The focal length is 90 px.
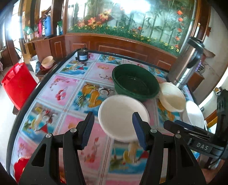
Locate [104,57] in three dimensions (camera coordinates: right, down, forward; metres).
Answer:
(-0.046, -0.204, 0.469)

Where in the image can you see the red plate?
[21, 163]

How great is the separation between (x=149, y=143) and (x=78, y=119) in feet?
0.688

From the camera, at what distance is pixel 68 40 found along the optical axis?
99.1 cm

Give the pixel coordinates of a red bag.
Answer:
(17, 85)

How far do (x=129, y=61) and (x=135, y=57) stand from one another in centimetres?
73.6

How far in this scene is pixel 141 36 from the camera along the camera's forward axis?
936mm

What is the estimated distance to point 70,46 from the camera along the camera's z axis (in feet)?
3.503

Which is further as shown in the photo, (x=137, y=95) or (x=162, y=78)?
(x=162, y=78)

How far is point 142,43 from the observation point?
3.167ft

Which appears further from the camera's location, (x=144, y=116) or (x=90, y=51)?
(x=90, y=51)

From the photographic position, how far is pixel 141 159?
0.175 meters

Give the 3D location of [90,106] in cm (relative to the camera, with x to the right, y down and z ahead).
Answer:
(-6.9, 4.0, 26.1)

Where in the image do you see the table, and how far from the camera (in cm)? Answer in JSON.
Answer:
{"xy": [62, 88], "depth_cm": 28.7}

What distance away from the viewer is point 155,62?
1.120 m

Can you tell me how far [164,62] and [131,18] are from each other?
2.530ft

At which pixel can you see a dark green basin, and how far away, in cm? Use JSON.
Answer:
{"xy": [135, 84], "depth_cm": 34.8}

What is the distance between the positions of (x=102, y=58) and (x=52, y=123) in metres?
0.395

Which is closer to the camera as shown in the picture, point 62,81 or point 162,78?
point 62,81

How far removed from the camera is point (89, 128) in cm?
9.1

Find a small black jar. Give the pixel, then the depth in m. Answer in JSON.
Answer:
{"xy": [82, 56], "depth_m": 0.392}

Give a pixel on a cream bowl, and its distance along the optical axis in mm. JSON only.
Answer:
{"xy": [171, 98], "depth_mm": 341}

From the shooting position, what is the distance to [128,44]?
992 millimetres
